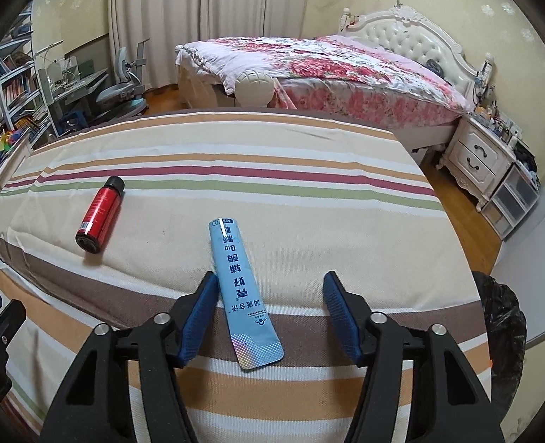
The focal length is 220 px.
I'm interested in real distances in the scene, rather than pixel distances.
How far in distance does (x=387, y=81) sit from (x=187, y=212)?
0.87 meters

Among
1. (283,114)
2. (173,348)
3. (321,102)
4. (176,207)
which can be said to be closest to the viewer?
(173,348)

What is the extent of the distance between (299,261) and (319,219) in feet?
0.12

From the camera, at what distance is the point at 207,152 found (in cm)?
20.1

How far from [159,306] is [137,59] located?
236.1 cm

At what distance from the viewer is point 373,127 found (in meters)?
0.27

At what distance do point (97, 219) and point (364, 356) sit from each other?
17.8cm

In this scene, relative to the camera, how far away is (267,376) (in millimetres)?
89

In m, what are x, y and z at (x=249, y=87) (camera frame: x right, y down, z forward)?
(-0.050, -0.292, 0.409)

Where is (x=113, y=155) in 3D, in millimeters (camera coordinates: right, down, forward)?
(-190, -79, 202)

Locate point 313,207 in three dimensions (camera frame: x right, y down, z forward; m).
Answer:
(0.030, -0.010, 0.160)

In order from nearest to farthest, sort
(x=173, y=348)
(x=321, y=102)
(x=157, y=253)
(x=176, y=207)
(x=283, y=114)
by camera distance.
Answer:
(x=173, y=348) < (x=157, y=253) < (x=176, y=207) < (x=283, y=114) < (x=321, y=102)

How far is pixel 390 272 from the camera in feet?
0.42

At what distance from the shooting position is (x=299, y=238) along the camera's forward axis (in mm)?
143

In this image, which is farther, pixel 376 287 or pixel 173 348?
pixel 376 287

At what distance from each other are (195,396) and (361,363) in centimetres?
8.2

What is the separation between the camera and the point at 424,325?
0.10 meters

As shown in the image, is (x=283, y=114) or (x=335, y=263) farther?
(x=283, y=114)

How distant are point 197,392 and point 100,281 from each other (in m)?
0.10

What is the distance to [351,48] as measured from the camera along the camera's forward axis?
144.9cm

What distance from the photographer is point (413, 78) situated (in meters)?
0.86

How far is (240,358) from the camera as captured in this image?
0.09 meters
